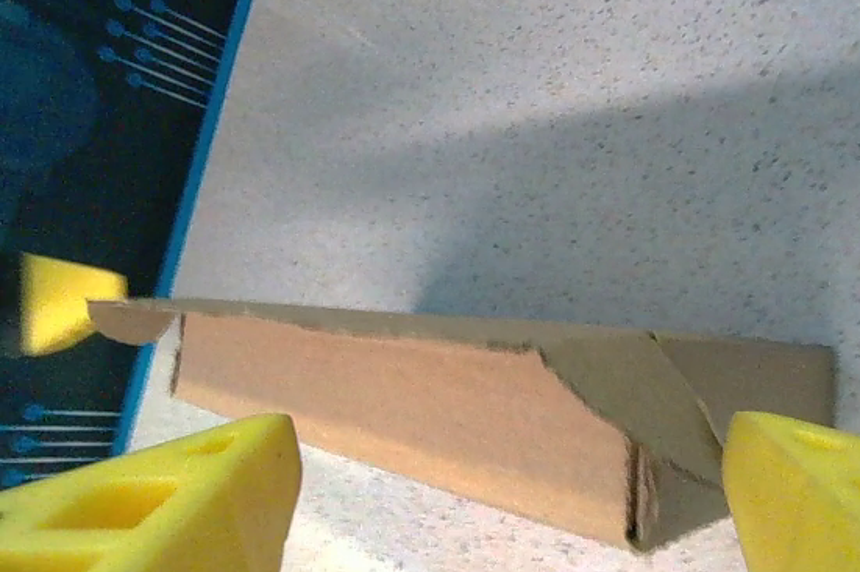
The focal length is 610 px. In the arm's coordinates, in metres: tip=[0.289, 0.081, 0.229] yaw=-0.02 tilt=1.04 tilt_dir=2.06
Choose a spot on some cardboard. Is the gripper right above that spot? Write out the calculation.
Cardboard: at (584, 430)
Where the gripper would land: (850, 458)
Error right in the picture ≈ -0.028 m
Error up in the picture ≈ 0.006 m
Picture right, in the arm's axes = (cos(yaw), sin(yaw)) = (cos(-0.02), sin(-0.02)) = (1.000, -0.020)
Picture up, in the arm's axes = (-sin(yaw), cos(yaw)) = (0.020, 1.000)
Move = error right × picture right + error up × picture up = -0.028 × (1.000, -0.020) + 0.006 × (0.020, 1.000) = (-0.028, 0.007) m
Goal = tip + move = (0.289, 0.081) + (-0.028, 0.007) = (0.261, 0.088) m
Length of the move = √((-0.028)² + 0.007²) = 0.029 m
Lined up (within 0.02 m)? 0.029 ≥ 0.02, so no
